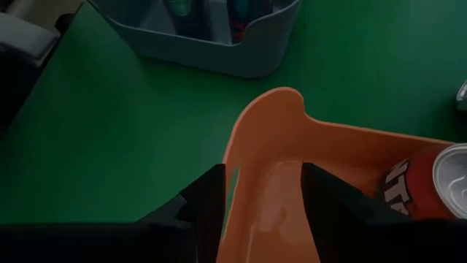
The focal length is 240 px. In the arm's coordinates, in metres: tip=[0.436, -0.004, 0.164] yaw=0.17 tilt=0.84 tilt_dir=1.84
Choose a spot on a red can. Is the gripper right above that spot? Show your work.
Red can: pixel (426, 183)
Going straight down, the gripper lands at: (261, 221)
Offset right in the picture ≈ 0.100 m
Offset up in the picture ≈ 0.006 m
Picture right, in the arm's axes = (cos(yaw), sin(yaw)) = (cos(0.17), sin(0.17)) = (0.986, 0.169)
Picture up, in the arm's axes = (-sin(yaw), cos(yaw)) = (-0.169, 0.986)
Move = offset right × picture right + offset up × picture up = 0.100 × (0.986, 0.169) + 0.006 × (-0.169, 0.986) = (0.098, 0.023) m
Target = tip + move = (0.436, -0.004) + (0.098, 0.023) = (0.534, 0.019) m
Length of the move = √(0.098² + 0.023²) = 0.101 m
Lined up (within 0.02 m)? 0.101 ≥ 0.02, so no
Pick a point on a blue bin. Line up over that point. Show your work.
Blue bin: pixel (218, 50)
Going straight down, the gripper lands at: (261, 221)
Offset right in the picture ≈ -0.042 m
Offset up in the picture ≈ 0.179 m
Picture right, in the arm's axes = (cos(yaw), sin(yaw)) = (cos(0.17), sin(0.17)) = (0.986, 0.169)
Picture up, in the arm's axes = (-sin(yaw), cos(yaw)) = (-0.169, 0.986)
Move = offset right × picture right + offset up × picture up = -0.042 × (0.986, 0.169) + 0.179 × (-0.169, 0.986) = (-0.072, 0.169) m
Target = tip + move = (0.436, -0.004) + (-0.072, 0.169) = (0.364, 0.165) m
Length of the move = √((-0.072)² + 0.169²) = 0.184 m
Already lined up (within 0.02 m)? 0.184 ≥ 0.02, so no
